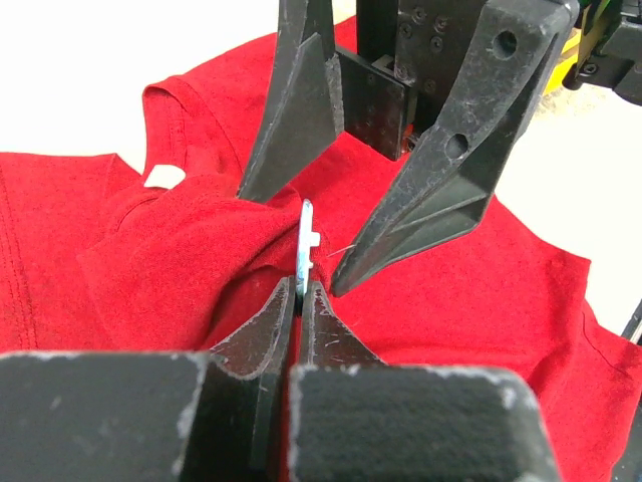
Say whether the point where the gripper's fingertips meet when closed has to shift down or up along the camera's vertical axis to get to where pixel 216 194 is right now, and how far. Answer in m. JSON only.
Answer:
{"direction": "up", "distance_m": 0.041}

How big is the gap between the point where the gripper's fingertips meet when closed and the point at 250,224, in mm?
38

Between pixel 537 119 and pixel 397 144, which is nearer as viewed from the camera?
pixel 397 144

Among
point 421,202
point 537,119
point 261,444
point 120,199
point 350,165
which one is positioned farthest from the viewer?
point 537,119

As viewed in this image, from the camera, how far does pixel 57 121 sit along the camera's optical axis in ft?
0.873

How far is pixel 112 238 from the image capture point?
196 mm

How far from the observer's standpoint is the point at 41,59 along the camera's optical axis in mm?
274

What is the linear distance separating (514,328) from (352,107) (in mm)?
276

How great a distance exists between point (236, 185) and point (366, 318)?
162 mm

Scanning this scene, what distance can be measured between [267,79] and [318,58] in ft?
0.592

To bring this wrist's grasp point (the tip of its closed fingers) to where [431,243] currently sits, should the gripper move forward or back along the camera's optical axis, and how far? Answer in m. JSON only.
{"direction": "forward", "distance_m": 0.034}

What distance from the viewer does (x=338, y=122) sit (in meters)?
0.216

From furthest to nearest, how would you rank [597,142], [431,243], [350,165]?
1. [597,142]
2. [350,165]
3. [431,243]

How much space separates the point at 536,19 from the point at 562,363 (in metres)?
0.354

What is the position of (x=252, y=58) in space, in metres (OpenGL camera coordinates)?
(-0.058, 0.160, -0.339)

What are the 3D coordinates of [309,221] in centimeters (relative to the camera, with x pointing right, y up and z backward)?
(-0.4, 0.8, -14.3)

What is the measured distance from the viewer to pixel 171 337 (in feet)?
0.601

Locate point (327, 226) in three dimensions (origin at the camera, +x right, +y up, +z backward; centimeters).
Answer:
(0.7, 1.4, -31.9)

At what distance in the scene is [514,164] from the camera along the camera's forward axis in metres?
0.446

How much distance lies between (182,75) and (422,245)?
0.243m

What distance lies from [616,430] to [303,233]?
1.342ft

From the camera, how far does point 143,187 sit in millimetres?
251

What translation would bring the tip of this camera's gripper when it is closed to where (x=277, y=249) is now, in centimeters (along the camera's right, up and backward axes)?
(-1.2, 1.5, -2.0)

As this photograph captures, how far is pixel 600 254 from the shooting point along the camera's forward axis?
1.518 feet

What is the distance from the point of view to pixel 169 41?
317 mm

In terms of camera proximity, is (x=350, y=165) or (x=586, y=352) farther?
(x=586, y=352)

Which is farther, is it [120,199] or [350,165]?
[350,165]
